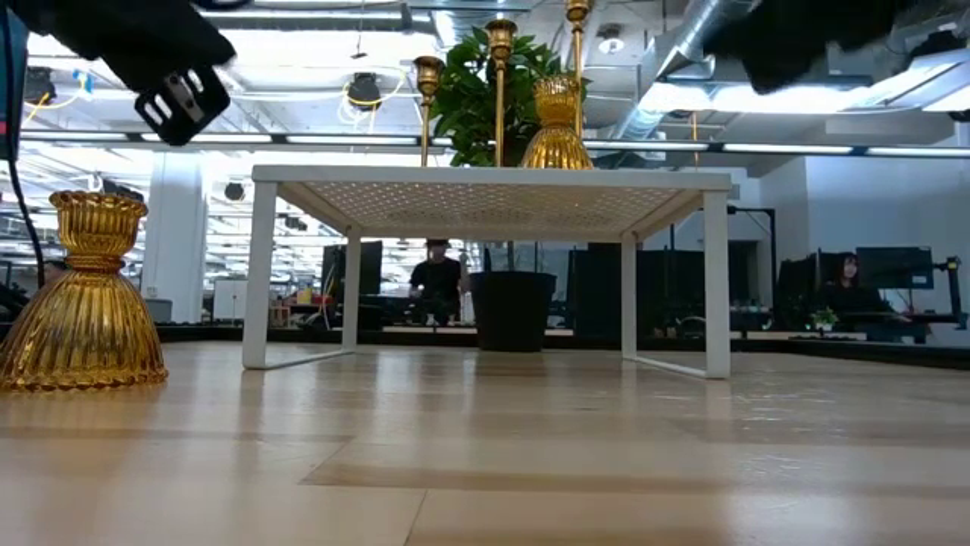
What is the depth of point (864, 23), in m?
0.26
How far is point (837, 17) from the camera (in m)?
0.26
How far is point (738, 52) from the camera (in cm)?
28.6
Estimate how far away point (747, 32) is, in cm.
27.4
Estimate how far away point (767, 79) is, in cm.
37.0
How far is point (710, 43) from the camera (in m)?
0.28
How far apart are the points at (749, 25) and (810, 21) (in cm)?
3.0
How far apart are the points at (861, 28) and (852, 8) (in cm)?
1.1
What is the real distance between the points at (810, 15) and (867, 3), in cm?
2.5
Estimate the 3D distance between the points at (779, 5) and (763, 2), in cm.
0.9
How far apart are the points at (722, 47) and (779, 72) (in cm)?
12.4
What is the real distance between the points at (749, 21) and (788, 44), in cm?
2.7
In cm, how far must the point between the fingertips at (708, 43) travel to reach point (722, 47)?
0.9
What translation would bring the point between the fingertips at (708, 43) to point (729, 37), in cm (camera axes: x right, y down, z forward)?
0.9, 0.0, -0.6
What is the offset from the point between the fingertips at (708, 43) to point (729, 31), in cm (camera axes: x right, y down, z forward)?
0.9, -0.4, -0.7
